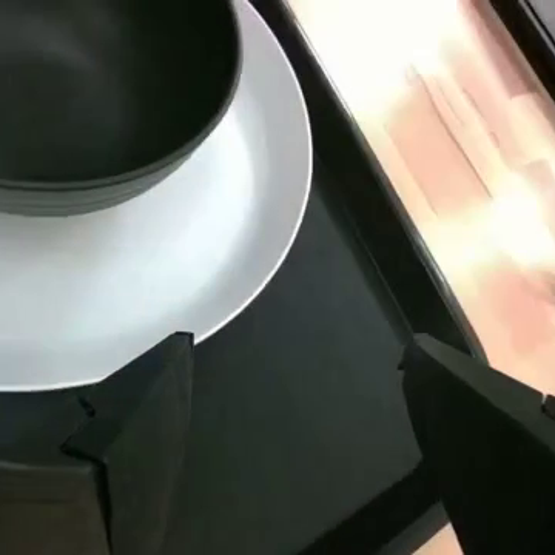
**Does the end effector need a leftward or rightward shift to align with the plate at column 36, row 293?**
Left.

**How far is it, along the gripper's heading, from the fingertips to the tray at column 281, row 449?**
9.8 centimeters.

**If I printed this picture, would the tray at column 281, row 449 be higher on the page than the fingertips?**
Nope.

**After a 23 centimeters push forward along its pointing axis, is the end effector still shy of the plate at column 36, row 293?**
Nope.

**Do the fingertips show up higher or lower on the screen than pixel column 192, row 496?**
Higher.

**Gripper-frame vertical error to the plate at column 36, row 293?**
2.7 centimeters down.

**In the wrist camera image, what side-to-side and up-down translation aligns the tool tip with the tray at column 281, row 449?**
0.2 centimeters to the left, 10.4 centimeters down.

